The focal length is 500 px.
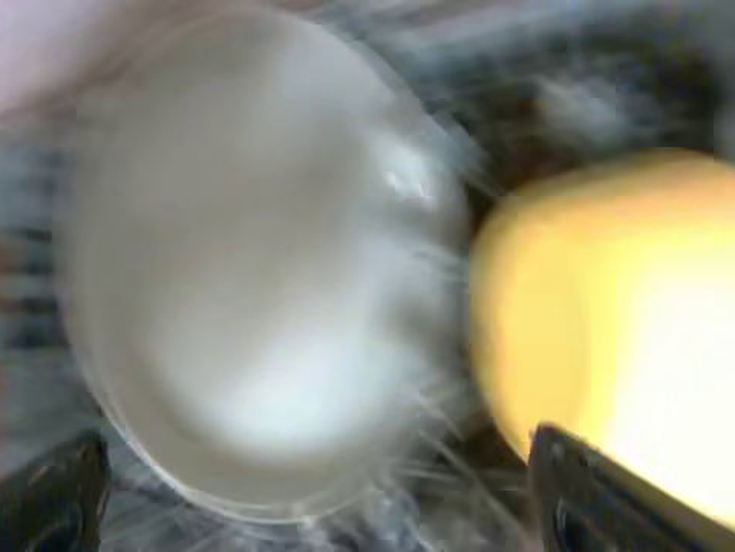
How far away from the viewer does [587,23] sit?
0.218 m

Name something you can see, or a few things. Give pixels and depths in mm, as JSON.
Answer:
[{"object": "yellow bowl", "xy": [660, 321], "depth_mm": 127}, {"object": "white plate", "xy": [261, 292], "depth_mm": 260}]

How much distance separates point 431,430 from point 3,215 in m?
0.354

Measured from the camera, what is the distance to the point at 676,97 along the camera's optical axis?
22.3 centimetres

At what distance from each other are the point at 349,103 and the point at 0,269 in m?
0.300

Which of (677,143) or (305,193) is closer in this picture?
(677,143)

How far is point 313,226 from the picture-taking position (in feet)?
0.859

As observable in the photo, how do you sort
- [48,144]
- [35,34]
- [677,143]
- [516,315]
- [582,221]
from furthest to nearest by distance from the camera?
[35,34] → [48,144] → [677,143] → [516,315] → [582,221]

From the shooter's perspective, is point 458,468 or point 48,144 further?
point 48,144

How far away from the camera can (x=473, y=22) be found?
0.219m

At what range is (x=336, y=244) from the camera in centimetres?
26.0

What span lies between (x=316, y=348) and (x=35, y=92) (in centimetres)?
40.3

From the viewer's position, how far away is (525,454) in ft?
0.562

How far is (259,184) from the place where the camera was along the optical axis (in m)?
0.264

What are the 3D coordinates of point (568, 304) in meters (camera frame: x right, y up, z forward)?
(0.056, -0.008, 0.144)

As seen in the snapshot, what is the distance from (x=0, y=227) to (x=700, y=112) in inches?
17.51

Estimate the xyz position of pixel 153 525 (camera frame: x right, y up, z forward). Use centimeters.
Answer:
(-15.2, -17.7, 33.9)

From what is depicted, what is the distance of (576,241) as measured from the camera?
140mm
